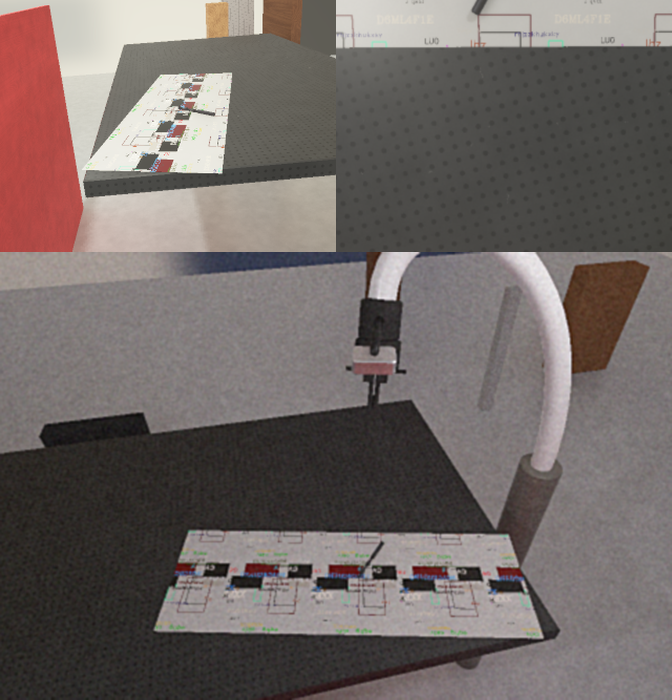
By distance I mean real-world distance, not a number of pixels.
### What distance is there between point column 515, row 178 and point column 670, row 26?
About 18.7 cm

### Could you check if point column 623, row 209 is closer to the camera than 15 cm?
No

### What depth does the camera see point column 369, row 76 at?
About 33.4 cm

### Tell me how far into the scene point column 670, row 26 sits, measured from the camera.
About 32.3 cm

